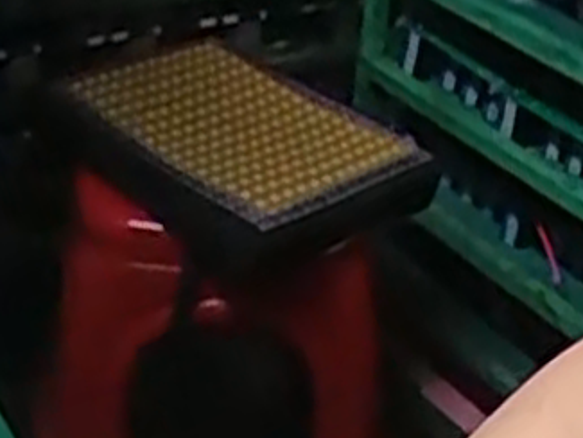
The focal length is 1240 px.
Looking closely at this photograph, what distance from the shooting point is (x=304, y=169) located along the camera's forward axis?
1.093m

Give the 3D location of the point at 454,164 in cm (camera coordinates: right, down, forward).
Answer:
(17.2, -5.7, 132.0)

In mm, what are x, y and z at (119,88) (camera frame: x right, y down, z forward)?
(-162, -122, 1179)

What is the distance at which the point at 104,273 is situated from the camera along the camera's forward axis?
1078 millimetres

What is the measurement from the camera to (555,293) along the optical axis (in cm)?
123.1

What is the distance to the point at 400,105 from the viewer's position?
1.334 m

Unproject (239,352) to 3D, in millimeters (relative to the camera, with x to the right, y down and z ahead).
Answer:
(-70, 180, 1663)

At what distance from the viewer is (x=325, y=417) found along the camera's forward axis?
45.82 inches

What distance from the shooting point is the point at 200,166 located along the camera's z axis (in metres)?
1.082

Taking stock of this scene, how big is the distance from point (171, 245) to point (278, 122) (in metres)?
0.175

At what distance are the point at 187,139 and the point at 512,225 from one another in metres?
0.377

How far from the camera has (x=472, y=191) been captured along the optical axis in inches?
51.92

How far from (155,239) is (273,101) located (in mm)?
206

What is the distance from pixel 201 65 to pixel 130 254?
0.848 ft

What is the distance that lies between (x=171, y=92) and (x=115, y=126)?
0.209 feet

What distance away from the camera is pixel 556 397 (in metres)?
0.398

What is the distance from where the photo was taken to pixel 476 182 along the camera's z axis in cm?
132.1

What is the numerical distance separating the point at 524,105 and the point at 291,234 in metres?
0.305
